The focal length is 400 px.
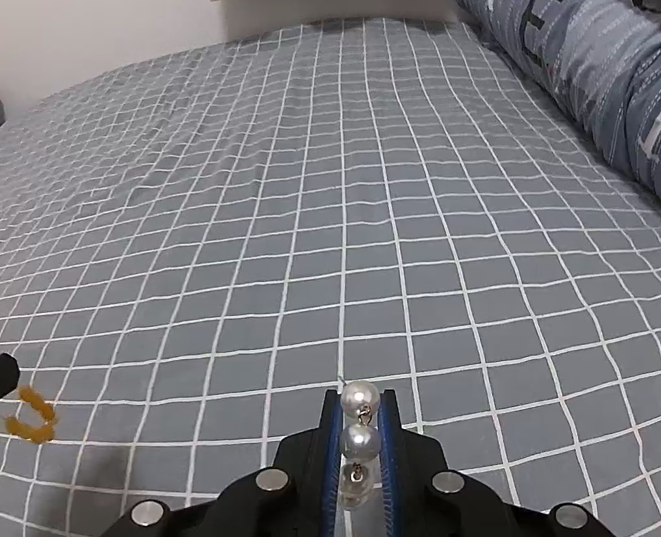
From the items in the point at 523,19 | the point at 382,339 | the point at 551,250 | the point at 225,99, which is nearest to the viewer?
the point at 382,339

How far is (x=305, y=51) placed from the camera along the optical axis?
2.569 ft

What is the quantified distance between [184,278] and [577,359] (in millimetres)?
346

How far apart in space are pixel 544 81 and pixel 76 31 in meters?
1.17

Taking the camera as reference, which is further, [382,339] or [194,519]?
[382,339]

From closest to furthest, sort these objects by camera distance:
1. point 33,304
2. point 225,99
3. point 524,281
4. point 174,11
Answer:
point 524,281 < point 33,304 < point 225,99 < point 174,11

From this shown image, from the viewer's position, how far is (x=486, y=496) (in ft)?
0.20

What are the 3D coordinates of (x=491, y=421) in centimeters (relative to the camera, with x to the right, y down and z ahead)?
(10.1, 9.6, 22.5)

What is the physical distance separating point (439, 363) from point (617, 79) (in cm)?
42.4

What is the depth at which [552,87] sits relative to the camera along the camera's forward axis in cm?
54.0

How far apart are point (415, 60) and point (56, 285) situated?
72.5 centimetres

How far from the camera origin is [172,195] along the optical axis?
19.40 inches

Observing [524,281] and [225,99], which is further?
[225,99]

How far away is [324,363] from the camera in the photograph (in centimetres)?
27.7

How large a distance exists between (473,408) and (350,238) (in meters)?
0.20

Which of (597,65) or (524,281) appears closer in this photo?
(524,281)

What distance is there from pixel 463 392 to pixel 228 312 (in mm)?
197

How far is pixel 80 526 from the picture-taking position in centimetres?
19.3

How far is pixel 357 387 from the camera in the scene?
0.12 m

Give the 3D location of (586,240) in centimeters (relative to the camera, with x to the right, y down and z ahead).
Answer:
(25.3, -3.3, 34.0)

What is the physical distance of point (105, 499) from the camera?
0.21 metres

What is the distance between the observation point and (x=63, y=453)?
23.5cm

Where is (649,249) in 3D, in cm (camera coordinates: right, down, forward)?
(33.1, -2.9, 32.0)
